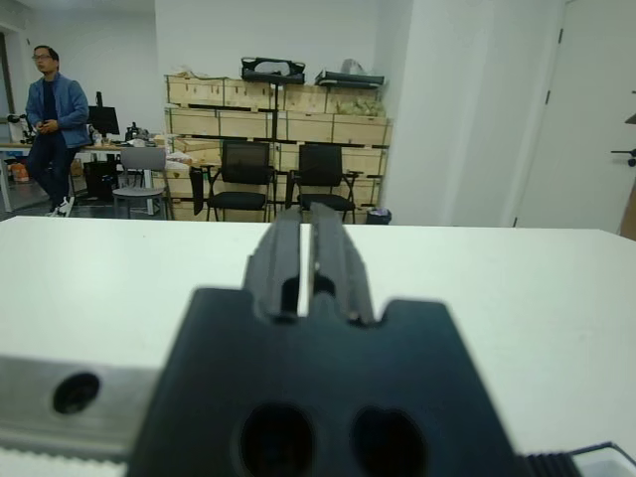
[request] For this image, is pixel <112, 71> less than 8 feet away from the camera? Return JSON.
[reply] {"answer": false}
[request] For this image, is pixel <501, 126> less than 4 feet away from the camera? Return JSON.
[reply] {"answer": false}
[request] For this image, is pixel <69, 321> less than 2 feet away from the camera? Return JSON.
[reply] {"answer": true}
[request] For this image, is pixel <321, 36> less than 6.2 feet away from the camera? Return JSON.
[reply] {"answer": false}
